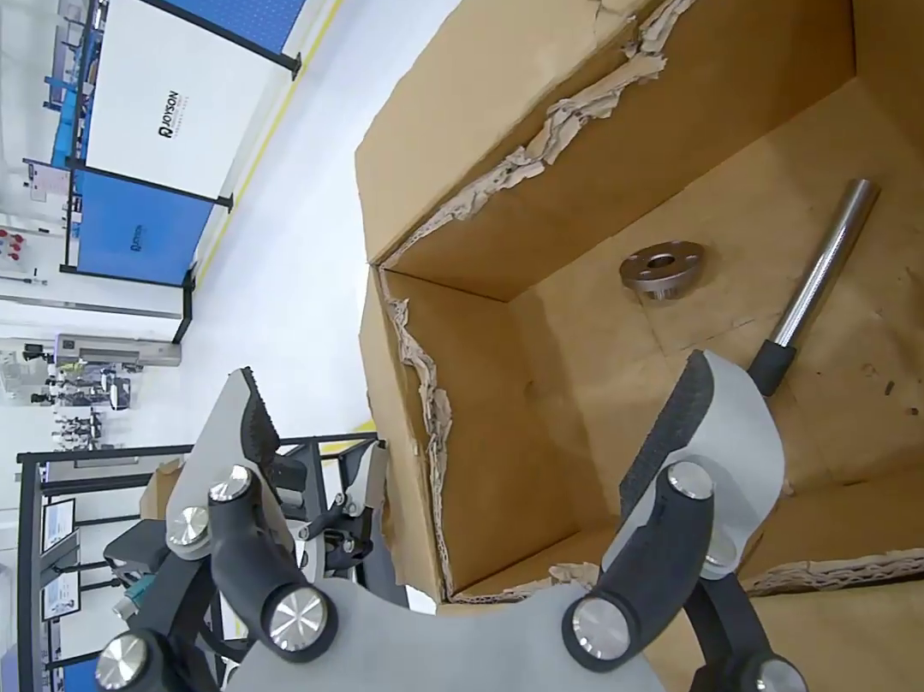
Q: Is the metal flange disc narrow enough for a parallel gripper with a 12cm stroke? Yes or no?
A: yes
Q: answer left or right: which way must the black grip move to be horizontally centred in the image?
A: left
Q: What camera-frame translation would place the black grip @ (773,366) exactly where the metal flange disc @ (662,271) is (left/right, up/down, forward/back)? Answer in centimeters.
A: 5.2 left, 6.6 up and 4.5 forward
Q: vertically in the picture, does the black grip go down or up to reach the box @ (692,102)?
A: up
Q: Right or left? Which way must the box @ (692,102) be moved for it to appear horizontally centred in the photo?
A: left
